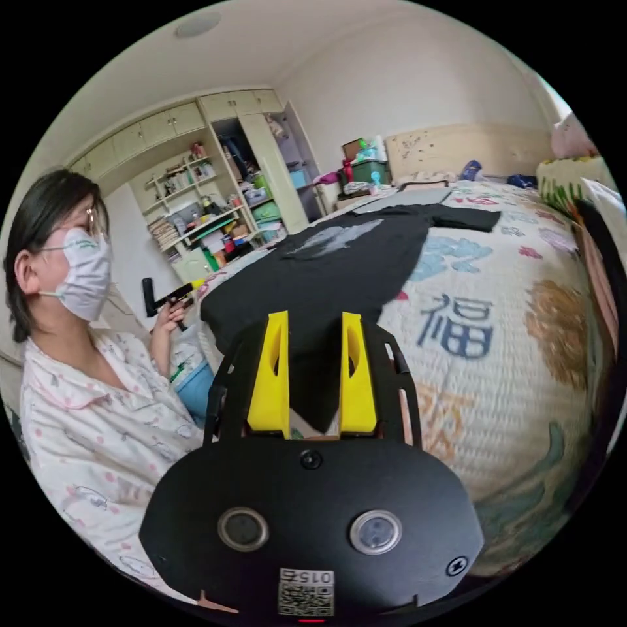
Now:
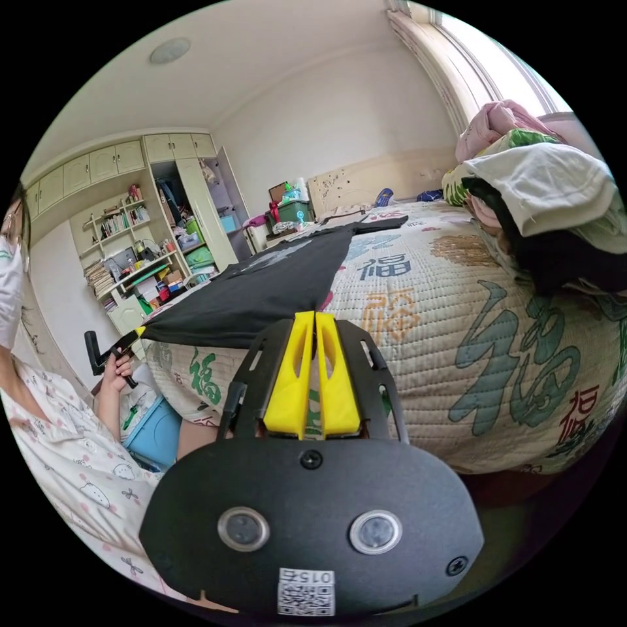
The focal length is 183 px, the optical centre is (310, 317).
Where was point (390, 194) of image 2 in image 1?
[478, 168]
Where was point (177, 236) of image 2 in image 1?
[244, 191]
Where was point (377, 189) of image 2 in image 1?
[464, 159]
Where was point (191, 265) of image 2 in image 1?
[257, 220]
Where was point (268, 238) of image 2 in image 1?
[339, 198]
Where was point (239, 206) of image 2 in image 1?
[310, 162]
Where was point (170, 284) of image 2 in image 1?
[235, 238]
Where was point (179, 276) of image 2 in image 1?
[245, 230]
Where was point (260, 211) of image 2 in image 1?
[332, 168]
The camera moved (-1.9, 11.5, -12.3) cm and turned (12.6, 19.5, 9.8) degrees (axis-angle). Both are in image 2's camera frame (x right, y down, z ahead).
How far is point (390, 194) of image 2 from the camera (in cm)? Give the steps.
Same point in image 1: (478, 168)
Lens distortion: too large to triangulate
Depth by eye ≈ 279.4 cm
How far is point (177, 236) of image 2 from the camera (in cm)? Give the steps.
Same point in image 1: (244, 191)
Lens distortion: too large to triangulate
Depth by eye ≈ 317.4 cm
